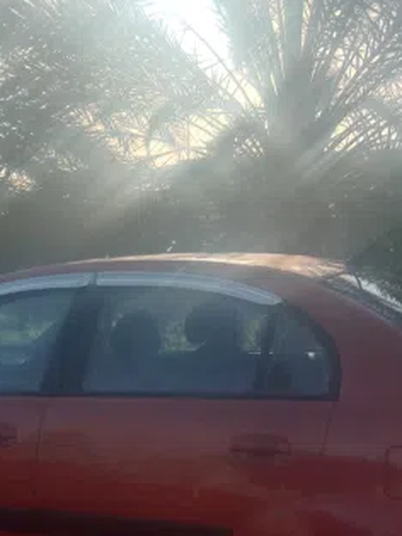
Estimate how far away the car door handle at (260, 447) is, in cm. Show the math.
Endpoints: (230, 445), (290, 445)
Real size ≈ 16.7 cm
Size in the image = 290 - 230 = 60 px
Focal length ≈ 850 px
Depth = focal length × real size / size in the image = 850 × 16.7 / 60 = 236.6 cm
